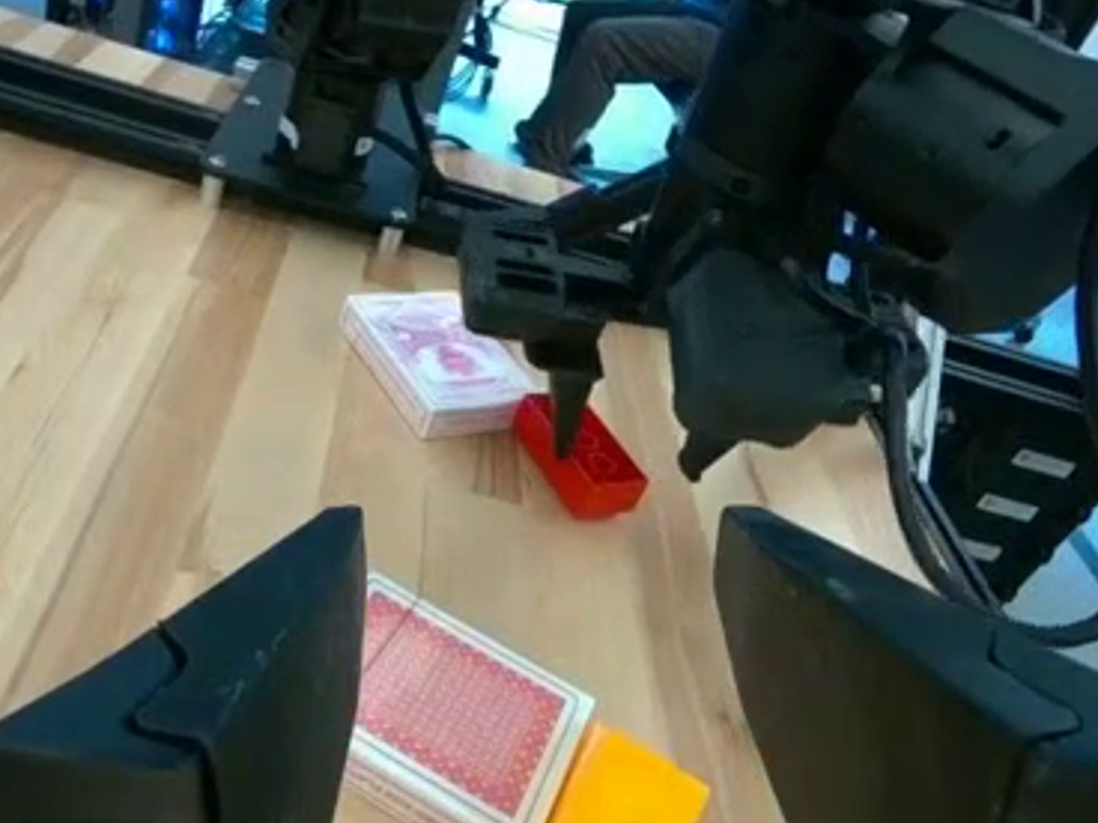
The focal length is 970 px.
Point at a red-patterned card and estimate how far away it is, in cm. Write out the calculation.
Position in the image: (472, 720)
Opposite edges: (394, 813), (493, 643)
Span in the image = √((493 - 394)² + (813 - 643)²) = 197 px
Physical span ≈ 6.5 cm
Depth = focal length · physical span / span in the image = 970 · 6.5 / 197 = 32.0 cm
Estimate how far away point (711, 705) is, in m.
0.36
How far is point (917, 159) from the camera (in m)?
0.26
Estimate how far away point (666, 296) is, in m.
0.34
